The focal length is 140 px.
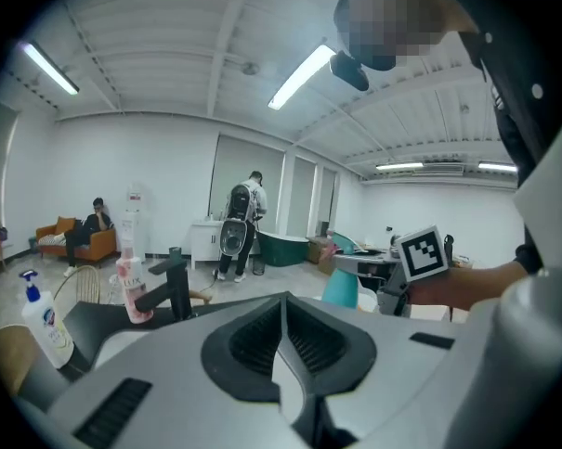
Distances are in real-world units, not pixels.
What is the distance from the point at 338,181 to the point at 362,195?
1.346m

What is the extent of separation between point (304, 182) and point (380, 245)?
10.310 feet

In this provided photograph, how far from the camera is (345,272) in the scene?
0.228 m

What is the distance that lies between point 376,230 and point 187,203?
5.163 meters

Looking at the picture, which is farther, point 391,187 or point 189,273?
point 391,187

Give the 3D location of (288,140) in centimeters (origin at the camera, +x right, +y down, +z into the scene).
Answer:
(16.4, -183.7, 278.8)

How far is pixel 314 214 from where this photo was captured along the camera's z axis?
3.698 m

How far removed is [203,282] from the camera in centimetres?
173.0

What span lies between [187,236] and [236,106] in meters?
2.538

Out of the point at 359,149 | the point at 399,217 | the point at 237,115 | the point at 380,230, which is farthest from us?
the point at 380,230

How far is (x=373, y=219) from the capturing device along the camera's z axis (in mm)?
4126

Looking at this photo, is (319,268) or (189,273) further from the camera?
(319,268)

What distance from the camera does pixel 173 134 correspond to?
6.295 ft

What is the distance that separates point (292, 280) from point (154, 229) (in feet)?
8.520

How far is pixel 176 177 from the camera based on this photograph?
6.928ft

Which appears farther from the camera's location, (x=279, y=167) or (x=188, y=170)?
(x=279, y=167)

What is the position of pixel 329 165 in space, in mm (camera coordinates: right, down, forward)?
(1362, -1666, 3670)

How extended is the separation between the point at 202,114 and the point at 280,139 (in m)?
1.714

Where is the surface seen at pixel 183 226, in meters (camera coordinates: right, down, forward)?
(-1.810, 0.043, 2.295)

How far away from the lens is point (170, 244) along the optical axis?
2190 millimetres

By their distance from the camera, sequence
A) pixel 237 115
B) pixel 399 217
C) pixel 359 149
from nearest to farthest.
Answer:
pixel 237 115
pixel 359 149
pixel 399 217

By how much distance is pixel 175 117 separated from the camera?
1849mm

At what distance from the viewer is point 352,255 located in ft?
0.749
